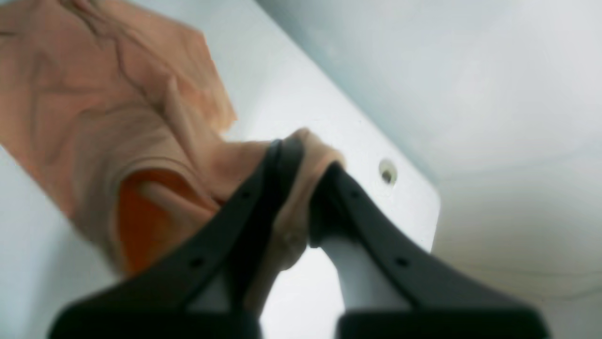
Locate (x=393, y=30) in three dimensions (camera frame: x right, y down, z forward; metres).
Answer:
(0.169, -0.255, 0.472)

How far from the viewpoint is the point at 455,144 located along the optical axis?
0.60 meters

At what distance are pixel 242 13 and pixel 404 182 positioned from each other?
21.15 inches

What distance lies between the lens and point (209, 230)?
0.227 ft

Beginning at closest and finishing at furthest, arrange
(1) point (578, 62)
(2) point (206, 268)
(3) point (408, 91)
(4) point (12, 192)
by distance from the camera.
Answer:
(2) point (206, 268)
(4) point (12, 192)
(1) point (578, 62)
(3) point (408, 91)

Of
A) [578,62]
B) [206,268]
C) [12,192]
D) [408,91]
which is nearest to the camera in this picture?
[206,268]

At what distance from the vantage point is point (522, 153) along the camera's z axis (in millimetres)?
551

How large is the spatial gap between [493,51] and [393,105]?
0.20m

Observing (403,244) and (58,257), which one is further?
(58,257)

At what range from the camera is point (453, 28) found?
43.2 centimetres

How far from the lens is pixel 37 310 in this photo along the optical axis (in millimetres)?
271

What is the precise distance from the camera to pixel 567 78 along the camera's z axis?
41.8 cm

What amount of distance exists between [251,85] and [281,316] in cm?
39.7

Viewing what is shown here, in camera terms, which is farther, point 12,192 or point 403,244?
point 12,192

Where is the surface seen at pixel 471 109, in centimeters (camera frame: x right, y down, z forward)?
(34.7, -12.3, 52.6)

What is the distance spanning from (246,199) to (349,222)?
0.03 meters

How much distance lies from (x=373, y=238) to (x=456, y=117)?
59.3 cm

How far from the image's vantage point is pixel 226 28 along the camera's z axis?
0.45m

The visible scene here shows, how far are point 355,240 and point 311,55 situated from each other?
22.11 inches

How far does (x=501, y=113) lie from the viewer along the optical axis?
507mm

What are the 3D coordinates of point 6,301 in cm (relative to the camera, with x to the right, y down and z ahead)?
(-30.7, 13.7, 26.0)

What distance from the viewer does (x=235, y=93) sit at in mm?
439

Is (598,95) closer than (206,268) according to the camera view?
No
